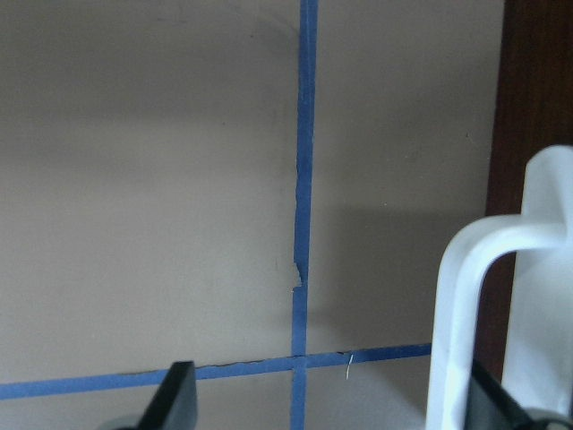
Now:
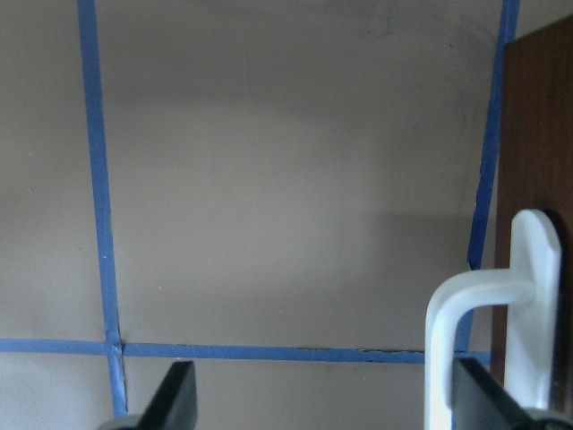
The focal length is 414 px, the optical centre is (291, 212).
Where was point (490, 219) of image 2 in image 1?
[312, 216]
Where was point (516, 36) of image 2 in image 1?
[317, 28]
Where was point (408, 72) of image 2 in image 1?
[209, 64]
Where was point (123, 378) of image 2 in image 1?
out of view
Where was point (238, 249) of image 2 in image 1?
[31, 269]
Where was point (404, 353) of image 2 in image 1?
[239, 365]
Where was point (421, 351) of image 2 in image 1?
[258, 361]
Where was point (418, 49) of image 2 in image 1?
[217, 40]
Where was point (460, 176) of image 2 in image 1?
[277, 173]
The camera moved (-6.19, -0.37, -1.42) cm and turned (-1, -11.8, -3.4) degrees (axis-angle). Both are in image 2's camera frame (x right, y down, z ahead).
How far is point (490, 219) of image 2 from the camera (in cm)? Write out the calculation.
Match in image 1: (312, 216)
Lens distortion: small
With the camera's turn undone = (312, 216) rotated by (1, 11.8, 3.4) degrees = (400, 213)
Disparity in x = 400 - 490 = -90 px
Pixels from centre = 400 - 291 = 109 px
Depth = (focal length × move right - pixels from centre × move ahead) / disparity = (414 × (-6.19) - 109 × (-1.42)) / (-90) = (-2562.66 - (-154.78)) / (-90) = -2407.88 / (-90) = 26.8 cm
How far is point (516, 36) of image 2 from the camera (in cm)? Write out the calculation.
Match in image 1: (317, 28)
Lens distortion: small
With the camera's turn undone = (317, 28) rotated by (1, 11.8, 3.4) degrees = (417, 17)
Disparity in x = 417 - 516 = -99 px
Pixels from centre = 417 - 291 = 126 px
Depth = (focal length × move right - pixels from centre × move ahead) / disparity = (414 × (-6.19) - 126 × (-1.42)) / (-99) = (-2562.66 - (-178.92)) / (-99) = -2383.74 / (-99) = 24.1 cm
